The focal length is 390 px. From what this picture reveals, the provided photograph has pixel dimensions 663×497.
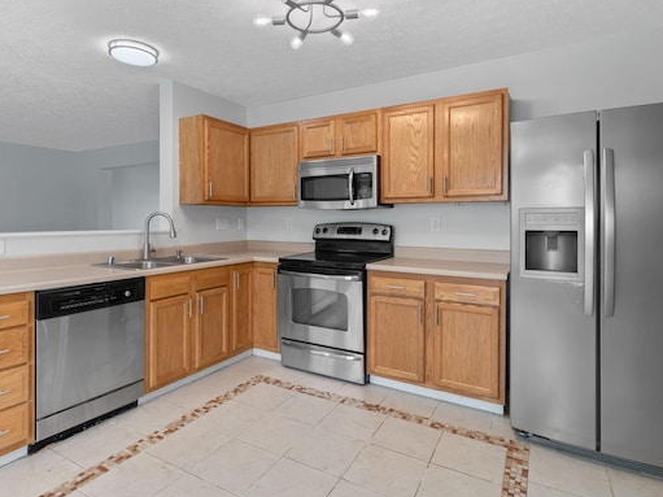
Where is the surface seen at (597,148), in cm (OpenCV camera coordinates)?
(134, -51, 197)

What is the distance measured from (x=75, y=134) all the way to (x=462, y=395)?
20.3 feet

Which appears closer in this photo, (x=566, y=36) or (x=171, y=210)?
(x=566, y=36)

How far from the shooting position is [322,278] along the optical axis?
9.98 feet

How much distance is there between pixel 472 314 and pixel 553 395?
61cm

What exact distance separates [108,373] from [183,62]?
230 centimetres

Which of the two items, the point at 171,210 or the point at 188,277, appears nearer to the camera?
the point at 188,277

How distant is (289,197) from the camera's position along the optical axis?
362cm

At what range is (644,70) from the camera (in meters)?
2.55

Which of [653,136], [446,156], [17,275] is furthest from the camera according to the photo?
[446,156]

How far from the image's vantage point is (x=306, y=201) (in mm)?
3450

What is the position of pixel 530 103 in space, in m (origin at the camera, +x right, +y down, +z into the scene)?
(1.47, -1.08, 2.88)

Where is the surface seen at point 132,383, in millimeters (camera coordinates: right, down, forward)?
(-1289, 873, 2510)

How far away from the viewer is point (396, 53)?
2.84 m

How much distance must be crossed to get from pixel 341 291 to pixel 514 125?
1603 mm

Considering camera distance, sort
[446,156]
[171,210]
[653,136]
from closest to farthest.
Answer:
[653,136]
[446,156]
[171,210]

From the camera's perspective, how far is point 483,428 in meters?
2.39

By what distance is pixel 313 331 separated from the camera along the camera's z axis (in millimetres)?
3144

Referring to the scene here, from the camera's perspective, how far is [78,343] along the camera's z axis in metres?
2.20

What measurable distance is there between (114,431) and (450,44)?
330 centimetres

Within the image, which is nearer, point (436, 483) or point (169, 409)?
point (436, 483)

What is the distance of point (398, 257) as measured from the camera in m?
3.33

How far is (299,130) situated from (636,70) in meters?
2.49
